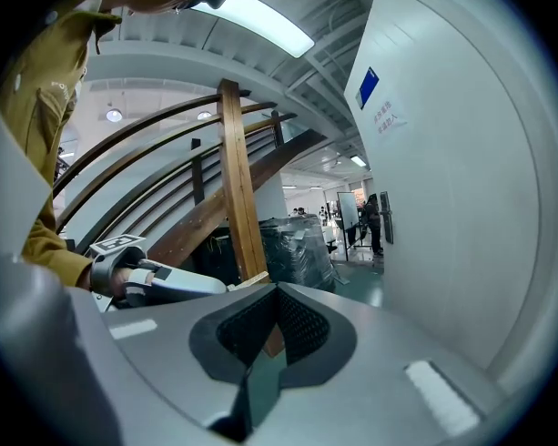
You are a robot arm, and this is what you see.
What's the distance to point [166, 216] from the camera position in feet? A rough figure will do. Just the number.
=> 5
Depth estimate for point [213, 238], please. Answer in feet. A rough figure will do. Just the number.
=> 4
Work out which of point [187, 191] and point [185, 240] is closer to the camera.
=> point [185, 240]
